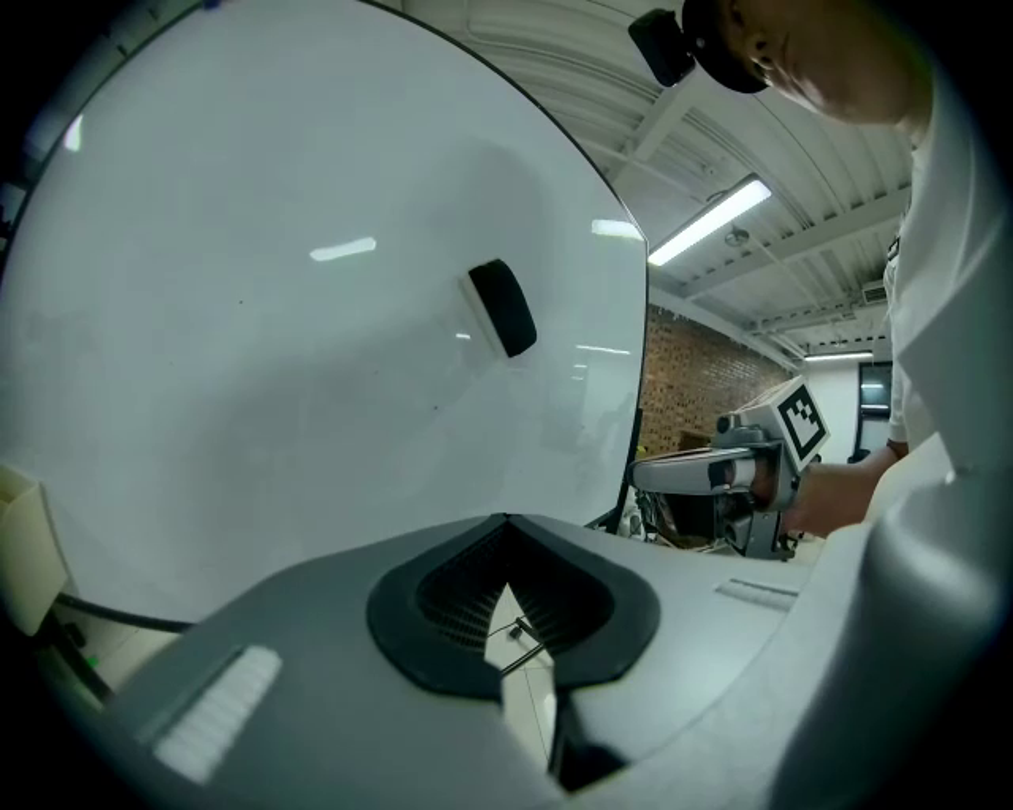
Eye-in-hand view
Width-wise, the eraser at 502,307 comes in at 6.4 cm.
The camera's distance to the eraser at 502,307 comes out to 26.5 cm.
